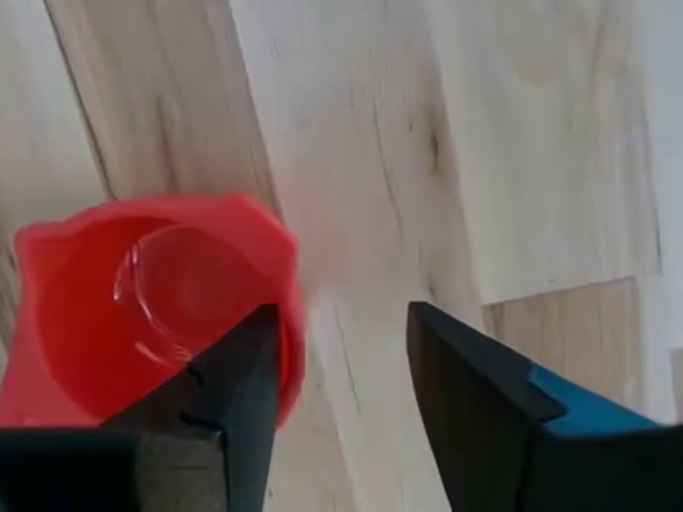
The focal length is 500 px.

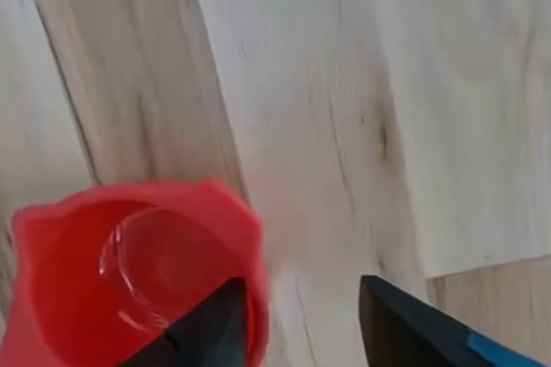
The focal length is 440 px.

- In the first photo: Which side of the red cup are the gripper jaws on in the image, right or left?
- Right.
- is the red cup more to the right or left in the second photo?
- Left.
